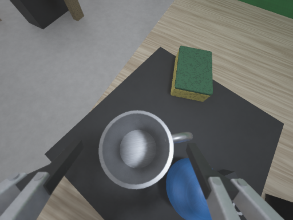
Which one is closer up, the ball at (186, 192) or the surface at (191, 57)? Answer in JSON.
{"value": "ball at (186, 192)"}

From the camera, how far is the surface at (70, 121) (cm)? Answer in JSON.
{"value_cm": 100.8}

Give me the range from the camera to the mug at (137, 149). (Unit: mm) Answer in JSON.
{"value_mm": 181}

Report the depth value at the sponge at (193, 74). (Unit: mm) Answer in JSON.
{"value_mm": 206}

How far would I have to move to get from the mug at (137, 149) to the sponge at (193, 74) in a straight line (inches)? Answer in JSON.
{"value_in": 6.6}

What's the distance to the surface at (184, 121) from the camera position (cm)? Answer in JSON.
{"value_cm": 20.7}

